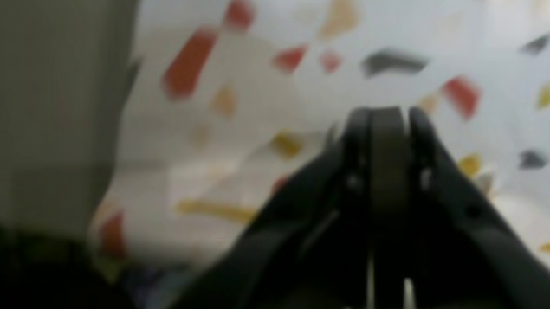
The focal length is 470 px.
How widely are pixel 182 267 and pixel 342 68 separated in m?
0.080

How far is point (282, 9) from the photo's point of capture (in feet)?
0.494

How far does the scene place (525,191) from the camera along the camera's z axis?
0.482 ft

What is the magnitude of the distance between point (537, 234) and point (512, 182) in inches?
0.81

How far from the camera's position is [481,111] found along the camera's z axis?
0.147 meters

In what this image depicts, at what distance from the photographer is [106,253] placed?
0.520 feet

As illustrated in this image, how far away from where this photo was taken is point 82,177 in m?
0.173

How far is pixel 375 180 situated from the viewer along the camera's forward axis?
95 mm

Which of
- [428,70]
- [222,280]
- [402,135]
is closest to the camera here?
[222,280]

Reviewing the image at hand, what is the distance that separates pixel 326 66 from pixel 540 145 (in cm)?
7.7

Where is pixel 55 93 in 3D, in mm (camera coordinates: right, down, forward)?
(-68, -19, 171)

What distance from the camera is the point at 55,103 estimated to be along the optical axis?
172mm

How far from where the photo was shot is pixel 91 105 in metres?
0.169

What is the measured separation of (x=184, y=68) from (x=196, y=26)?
1.3 centimetres

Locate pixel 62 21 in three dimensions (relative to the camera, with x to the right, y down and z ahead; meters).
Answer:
(-0.064, -0.042, 0.168)

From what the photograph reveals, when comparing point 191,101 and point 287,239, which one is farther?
point 191,101

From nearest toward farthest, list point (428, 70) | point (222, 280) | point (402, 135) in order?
1. point (222, 280)
2. point (402, 135)
3. point (428, 70)

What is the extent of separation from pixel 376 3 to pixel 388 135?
6.4cm

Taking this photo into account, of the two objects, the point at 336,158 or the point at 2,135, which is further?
the point at 2,135

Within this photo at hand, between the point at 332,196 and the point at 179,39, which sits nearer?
the point at 332,196

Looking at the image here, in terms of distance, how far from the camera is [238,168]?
15.8 cm

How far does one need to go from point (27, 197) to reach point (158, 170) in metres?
0.049

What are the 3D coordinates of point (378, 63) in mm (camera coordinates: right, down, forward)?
(34, -30, 150)
